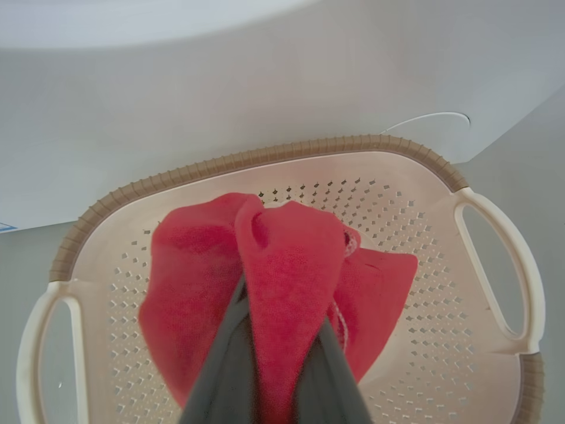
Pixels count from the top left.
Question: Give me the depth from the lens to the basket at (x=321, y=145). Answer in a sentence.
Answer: The camera is 226 millimetres from the basket at (x=321, y=145).

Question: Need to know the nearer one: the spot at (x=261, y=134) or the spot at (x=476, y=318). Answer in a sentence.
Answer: That would be the spot at (x=476, y=318).

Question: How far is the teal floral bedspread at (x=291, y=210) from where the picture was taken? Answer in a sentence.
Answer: I can't spot any teal floral bedspread.

